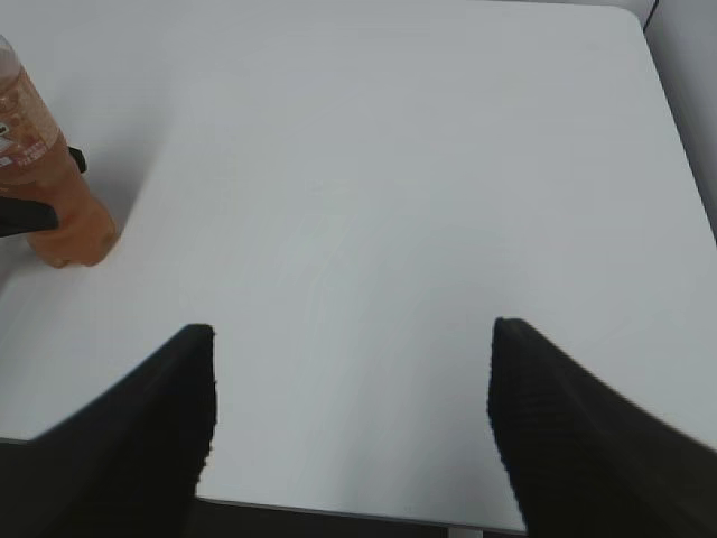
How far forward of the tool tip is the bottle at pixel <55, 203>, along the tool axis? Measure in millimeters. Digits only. 289
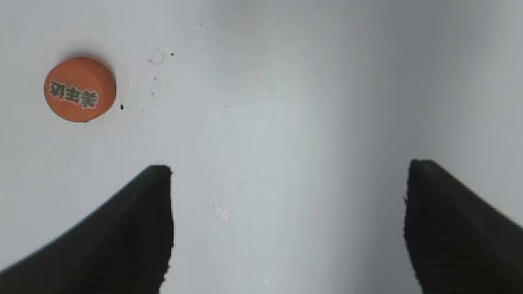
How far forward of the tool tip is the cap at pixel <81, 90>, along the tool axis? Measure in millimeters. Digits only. 83
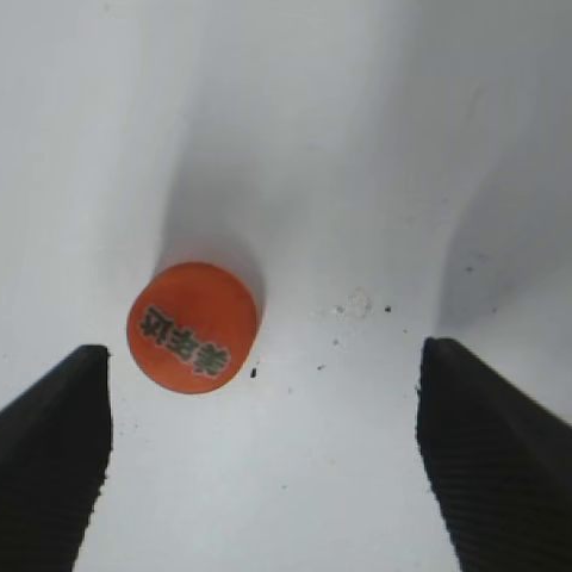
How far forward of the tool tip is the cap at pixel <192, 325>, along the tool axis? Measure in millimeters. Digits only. 5
